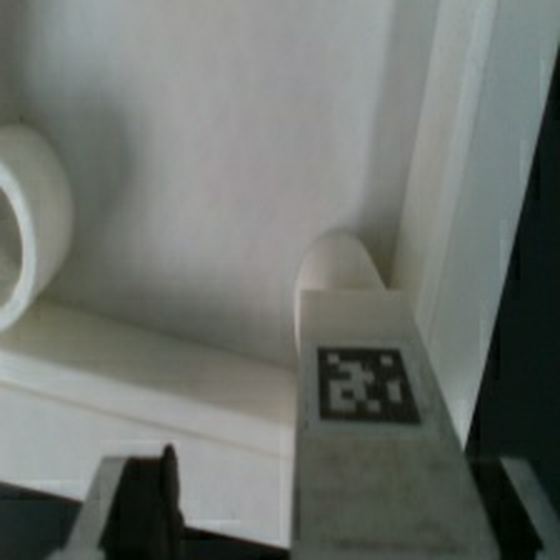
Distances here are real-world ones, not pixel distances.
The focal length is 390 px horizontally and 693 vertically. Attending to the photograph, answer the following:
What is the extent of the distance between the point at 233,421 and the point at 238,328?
0.084ft

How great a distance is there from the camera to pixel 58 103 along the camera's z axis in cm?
13.5

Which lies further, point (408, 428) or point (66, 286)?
point (66, 286)

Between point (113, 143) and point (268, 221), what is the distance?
0.06 meters

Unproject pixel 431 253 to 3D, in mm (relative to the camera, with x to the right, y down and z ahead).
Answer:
(47, -4, 125)

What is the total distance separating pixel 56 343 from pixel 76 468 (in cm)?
2.5

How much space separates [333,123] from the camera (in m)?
0.14

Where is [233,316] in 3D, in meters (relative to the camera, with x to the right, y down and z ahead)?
(-0.020, 0.009, 0.153)

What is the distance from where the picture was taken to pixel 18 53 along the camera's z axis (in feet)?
0.43

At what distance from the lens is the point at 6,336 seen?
0.426 feet

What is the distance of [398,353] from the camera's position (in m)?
0.09

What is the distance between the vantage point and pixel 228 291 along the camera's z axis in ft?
0.49

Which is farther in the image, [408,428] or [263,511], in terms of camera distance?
[263,511]

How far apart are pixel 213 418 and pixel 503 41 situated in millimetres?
110

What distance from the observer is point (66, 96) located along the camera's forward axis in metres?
0.13

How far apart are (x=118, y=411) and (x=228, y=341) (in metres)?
0.04

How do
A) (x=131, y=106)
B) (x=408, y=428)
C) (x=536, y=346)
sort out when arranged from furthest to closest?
(x=536, y=346)
(x=131, y=106)
(x=408, y=428)

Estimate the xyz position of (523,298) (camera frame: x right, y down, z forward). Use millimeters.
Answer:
(97, 5, 161)

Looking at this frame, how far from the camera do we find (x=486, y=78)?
0.12 meters

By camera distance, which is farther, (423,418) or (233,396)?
(233,396)

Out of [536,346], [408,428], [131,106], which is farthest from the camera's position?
[536,346]

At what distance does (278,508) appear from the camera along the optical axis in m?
0.14

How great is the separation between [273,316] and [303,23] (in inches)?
2.41
